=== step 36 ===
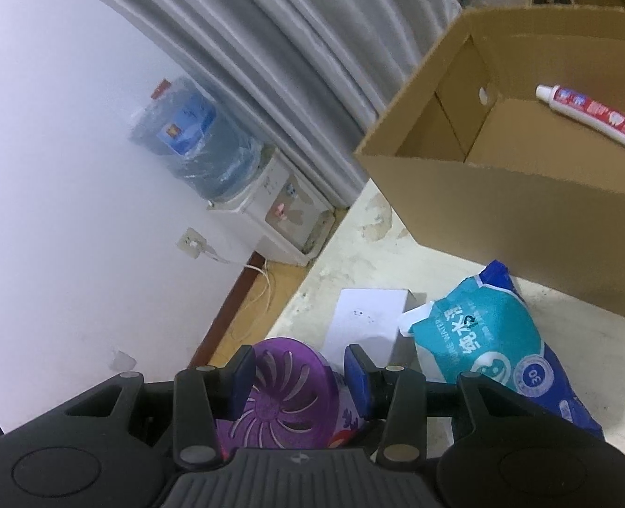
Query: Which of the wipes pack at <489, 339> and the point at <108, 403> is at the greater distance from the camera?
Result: The wipes pack at <489, 339>.
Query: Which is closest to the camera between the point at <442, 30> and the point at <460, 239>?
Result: The point at <460, 239>.
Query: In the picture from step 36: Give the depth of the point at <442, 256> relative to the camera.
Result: 26.7 cm.
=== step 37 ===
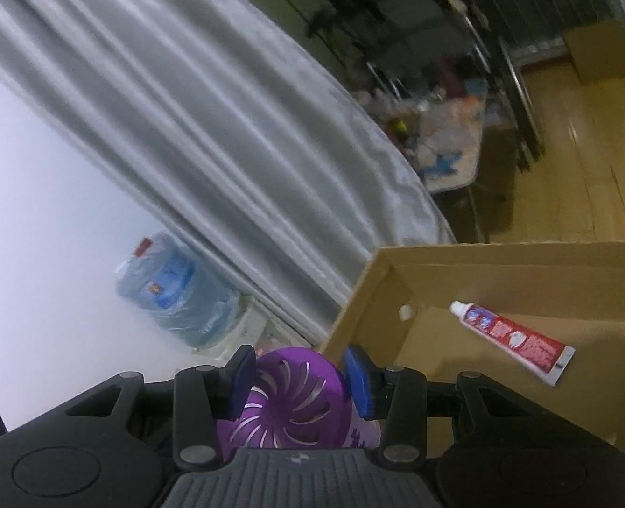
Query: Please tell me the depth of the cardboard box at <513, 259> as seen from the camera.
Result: 27.2 cm.
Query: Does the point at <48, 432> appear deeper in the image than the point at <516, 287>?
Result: No.
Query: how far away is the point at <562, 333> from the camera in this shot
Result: 26.9 cm.
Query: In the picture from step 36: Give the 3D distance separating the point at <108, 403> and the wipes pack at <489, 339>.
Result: 16.0 cm.
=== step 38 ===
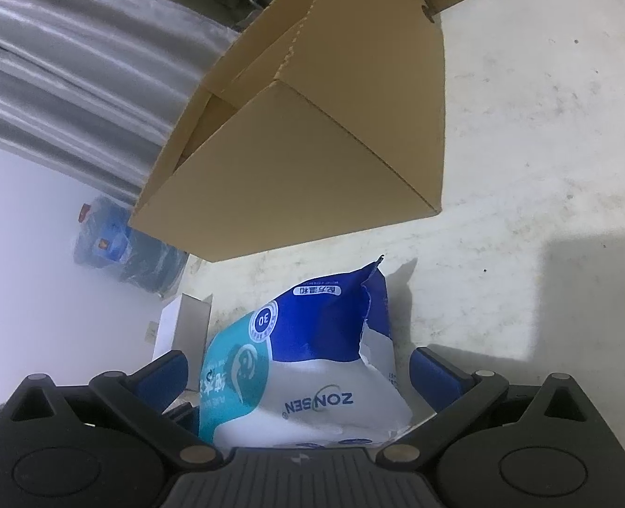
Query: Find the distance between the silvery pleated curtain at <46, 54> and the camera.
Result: 48.8 cm.
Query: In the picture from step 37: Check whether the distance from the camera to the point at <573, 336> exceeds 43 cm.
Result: No.
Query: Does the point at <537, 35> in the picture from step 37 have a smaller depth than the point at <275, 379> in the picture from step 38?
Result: No.
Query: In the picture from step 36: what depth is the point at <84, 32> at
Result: 65.5 cm.
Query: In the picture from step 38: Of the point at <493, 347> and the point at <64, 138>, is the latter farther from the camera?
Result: Yes.
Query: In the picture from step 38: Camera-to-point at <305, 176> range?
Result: 17.5 cm.
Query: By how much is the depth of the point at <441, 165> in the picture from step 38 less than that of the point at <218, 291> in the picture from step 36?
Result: 104.7 cm.
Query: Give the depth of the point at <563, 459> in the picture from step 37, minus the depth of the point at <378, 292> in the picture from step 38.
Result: -8.8 cm.
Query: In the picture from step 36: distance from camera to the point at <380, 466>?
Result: 5.5 cm.
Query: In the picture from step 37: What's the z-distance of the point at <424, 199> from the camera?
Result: 72.2 cm.
